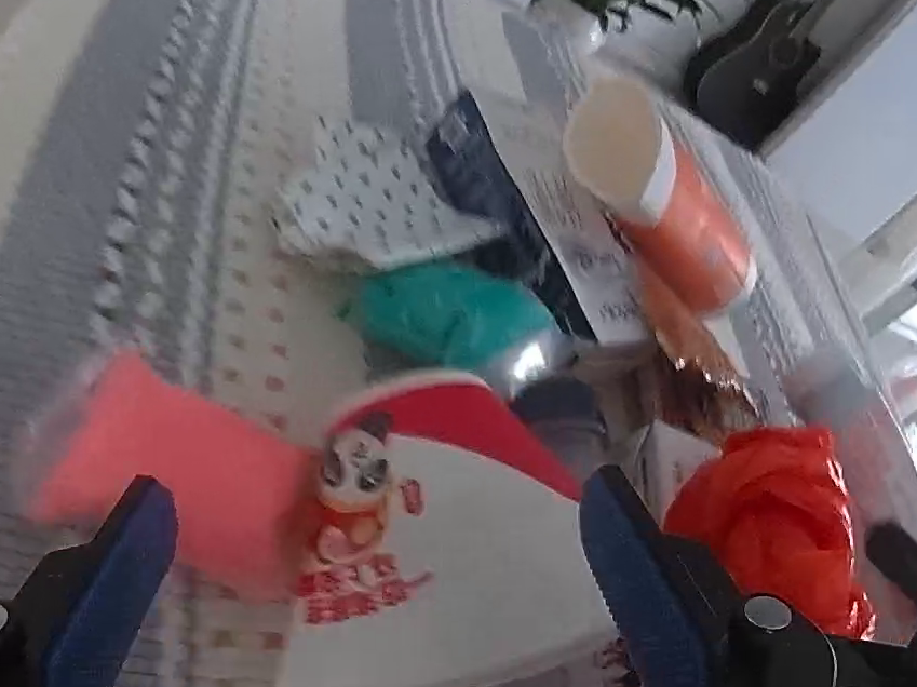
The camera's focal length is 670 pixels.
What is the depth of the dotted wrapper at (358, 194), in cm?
25.6
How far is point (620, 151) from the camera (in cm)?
26.2
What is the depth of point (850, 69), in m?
1.578
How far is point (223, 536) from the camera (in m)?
0.147
